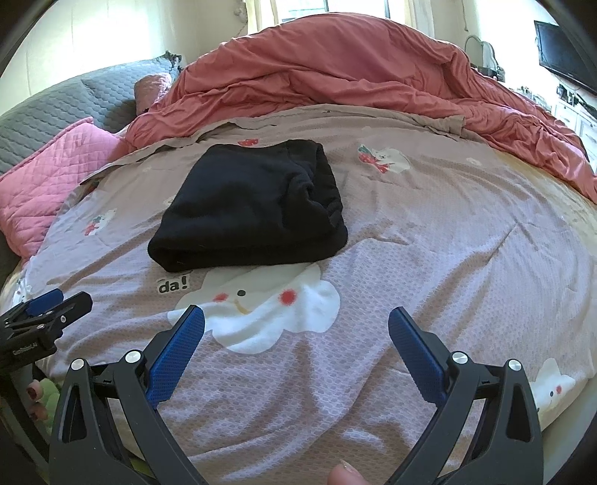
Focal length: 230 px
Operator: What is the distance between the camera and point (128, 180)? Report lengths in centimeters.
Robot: 48.4 cm.
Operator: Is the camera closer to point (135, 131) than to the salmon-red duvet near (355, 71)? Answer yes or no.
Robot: No.
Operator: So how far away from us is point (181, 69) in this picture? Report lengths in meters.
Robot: 1.354 m.
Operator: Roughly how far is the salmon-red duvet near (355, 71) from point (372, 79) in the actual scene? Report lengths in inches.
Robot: 2.4 in.
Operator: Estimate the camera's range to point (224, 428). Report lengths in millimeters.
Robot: 109 mm.
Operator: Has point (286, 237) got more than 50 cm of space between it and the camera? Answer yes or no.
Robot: No.
